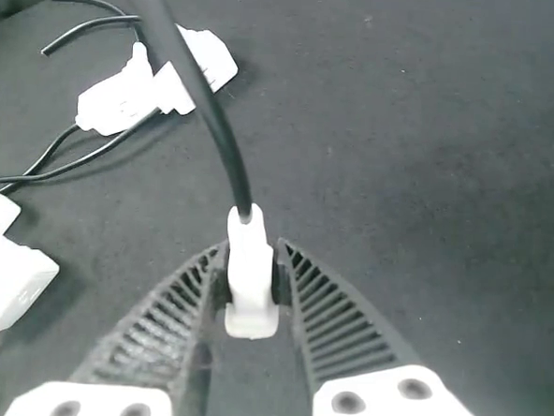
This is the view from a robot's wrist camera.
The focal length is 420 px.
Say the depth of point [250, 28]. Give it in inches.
Its depth is about 11.3 in.
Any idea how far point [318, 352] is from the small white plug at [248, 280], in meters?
About 0.040 m.
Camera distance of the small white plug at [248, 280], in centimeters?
Maybe 12.3 cm.
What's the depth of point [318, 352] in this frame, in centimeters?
8.8 cm from the camera.
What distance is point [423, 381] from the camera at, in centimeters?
About 8.0 cm from the camera.
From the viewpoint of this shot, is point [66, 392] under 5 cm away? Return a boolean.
False
